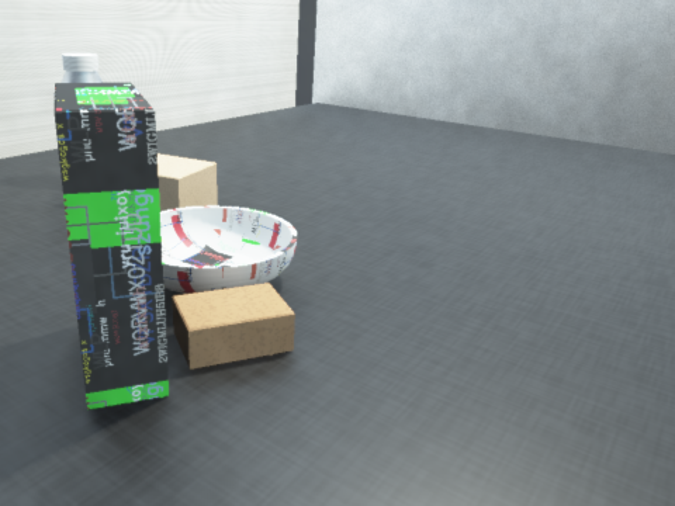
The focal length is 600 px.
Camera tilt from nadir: 68°
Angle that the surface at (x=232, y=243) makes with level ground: 35°
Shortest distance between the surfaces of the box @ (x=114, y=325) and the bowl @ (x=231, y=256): 0.8cm
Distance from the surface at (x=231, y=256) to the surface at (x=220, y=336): 12.4cm
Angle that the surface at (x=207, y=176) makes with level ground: 89°
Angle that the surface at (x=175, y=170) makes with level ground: 1°
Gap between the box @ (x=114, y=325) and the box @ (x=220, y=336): 1.1cm
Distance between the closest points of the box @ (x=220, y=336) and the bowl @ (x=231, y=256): 0.8cm
